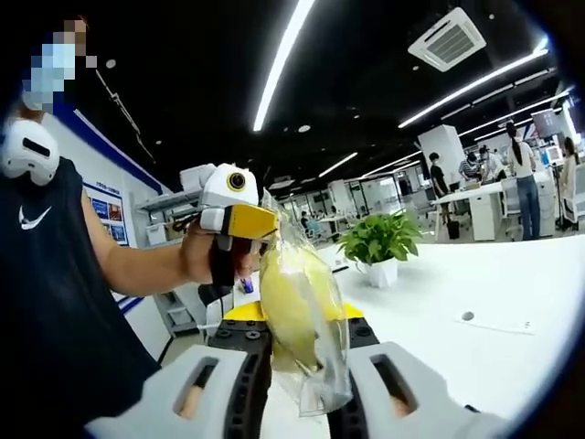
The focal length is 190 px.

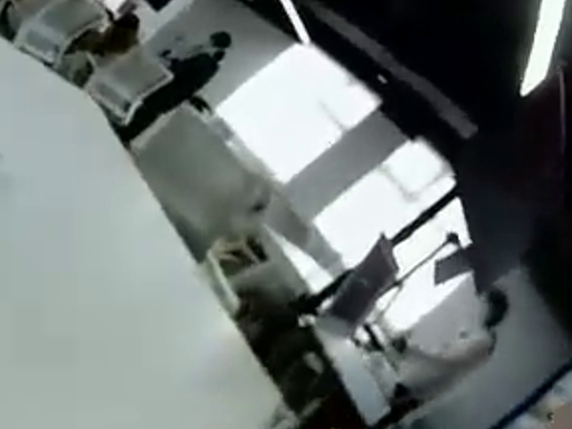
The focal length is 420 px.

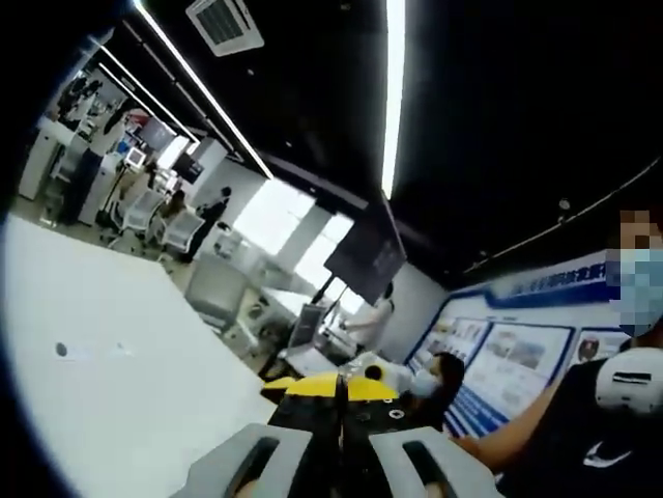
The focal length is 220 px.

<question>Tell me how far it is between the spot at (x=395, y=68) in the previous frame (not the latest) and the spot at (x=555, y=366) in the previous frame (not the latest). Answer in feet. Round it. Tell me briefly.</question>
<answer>Roughly 11 ft in a straight line.</answer>
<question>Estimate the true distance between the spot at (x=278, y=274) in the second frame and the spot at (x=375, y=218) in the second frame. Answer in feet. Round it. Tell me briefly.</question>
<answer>I get 8 ft.</answer>
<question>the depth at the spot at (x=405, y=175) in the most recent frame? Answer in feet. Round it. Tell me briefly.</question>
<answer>About 8 ft from the camera.</answer>
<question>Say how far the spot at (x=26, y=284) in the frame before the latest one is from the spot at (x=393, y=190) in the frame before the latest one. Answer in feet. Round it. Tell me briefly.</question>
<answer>That's roughly 14 ft.</answer>
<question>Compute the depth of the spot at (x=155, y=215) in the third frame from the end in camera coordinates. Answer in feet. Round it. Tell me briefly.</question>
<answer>That's 9 ft.</answer>
